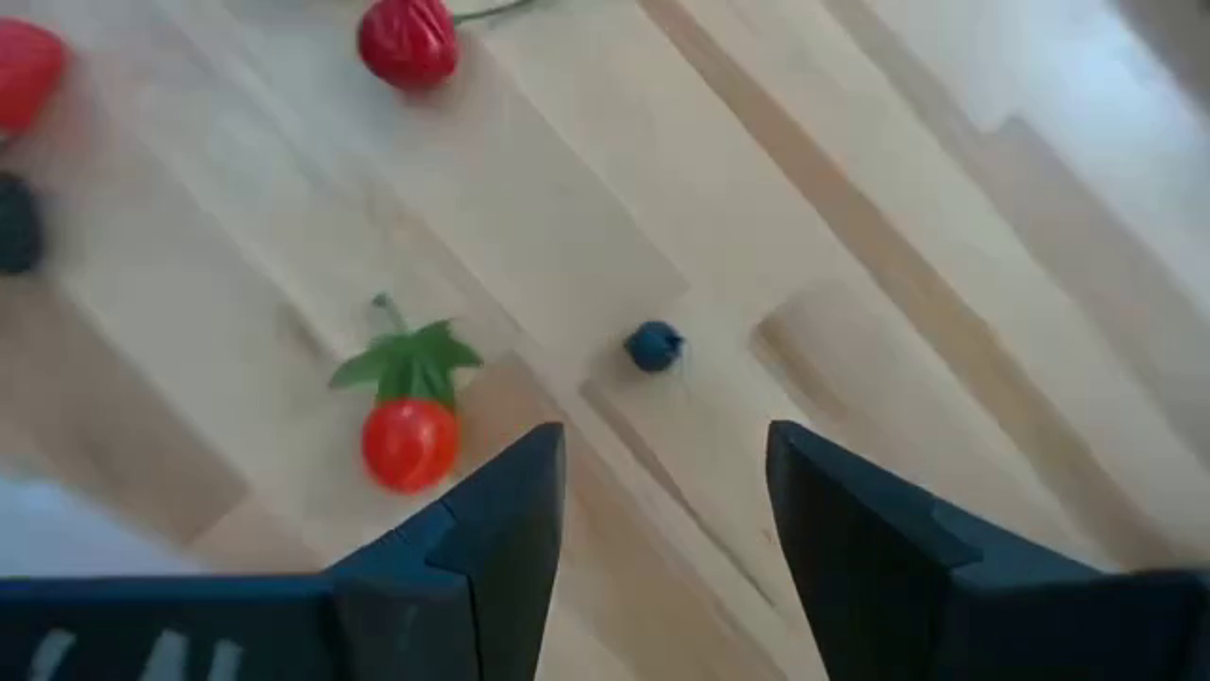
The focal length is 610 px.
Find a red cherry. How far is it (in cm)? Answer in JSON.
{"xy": [409, 44], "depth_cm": 15.9}
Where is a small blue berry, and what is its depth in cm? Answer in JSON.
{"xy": [651, 349], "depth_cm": 17.7}
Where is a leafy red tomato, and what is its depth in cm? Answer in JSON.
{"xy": [409, 439], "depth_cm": 15.8}
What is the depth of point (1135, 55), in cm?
19.2
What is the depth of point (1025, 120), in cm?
18.9
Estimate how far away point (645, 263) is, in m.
0.180
